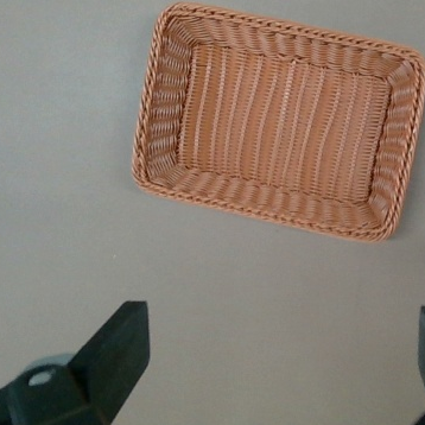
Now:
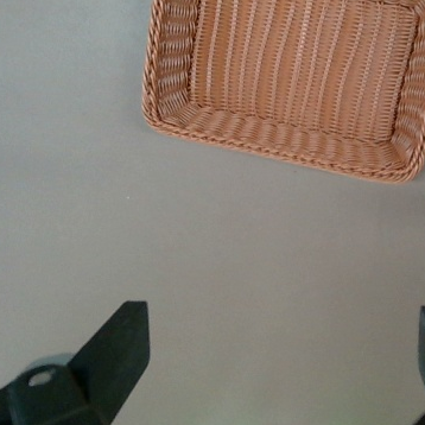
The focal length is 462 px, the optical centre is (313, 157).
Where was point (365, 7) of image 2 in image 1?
[342, 78]
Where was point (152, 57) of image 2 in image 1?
[143, 122]
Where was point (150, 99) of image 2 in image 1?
[139, 160]
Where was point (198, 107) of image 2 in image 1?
[185, 169]
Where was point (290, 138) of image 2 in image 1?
[272, 198]
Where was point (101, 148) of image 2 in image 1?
[91, 208]
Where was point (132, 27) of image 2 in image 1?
[126, 95]
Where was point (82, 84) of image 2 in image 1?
[76, 147]
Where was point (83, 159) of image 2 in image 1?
[73, 218]
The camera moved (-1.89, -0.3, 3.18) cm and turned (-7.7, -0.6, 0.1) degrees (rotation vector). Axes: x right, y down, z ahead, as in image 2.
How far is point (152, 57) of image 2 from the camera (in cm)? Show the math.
Match in image 1: (143, 122)
Lens distortion: small
Corrected for the turn = (143, 122) rotated by (7.7, 0.6, -0.1) degrees = (145, 59)
Parallax in x = 145 - 152 = -7 px, too small to triangulate
Depth by eye ≈ 53.9 cm
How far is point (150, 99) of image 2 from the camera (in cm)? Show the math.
Match in image 1: (139, 160)
Lens distortion: small
Corrected for the turn = (139, 160) rotated by (7.7, 0.6, -0.1) degrees = (143, 98)
Parallax in x = 143 - 150 = -7 px, too small to triangulate
Depth by eye ≈ 55.0 cm
